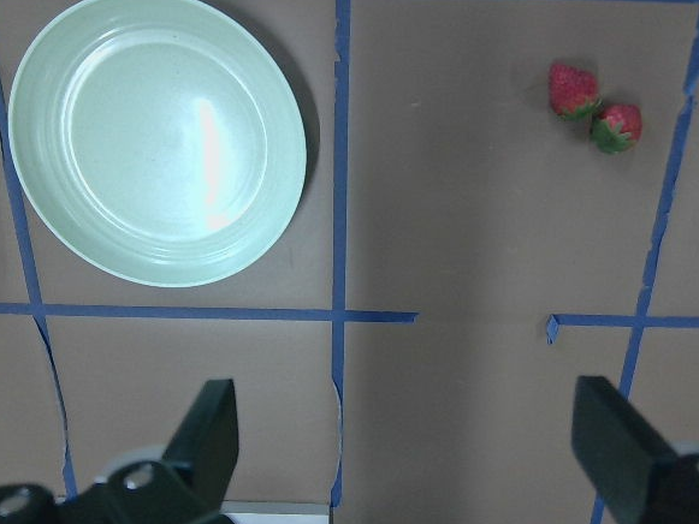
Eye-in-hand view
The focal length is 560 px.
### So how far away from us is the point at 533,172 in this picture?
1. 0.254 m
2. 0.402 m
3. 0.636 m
2.

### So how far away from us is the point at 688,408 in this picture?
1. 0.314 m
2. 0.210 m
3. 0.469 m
3.

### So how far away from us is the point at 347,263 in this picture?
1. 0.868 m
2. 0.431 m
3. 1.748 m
2.

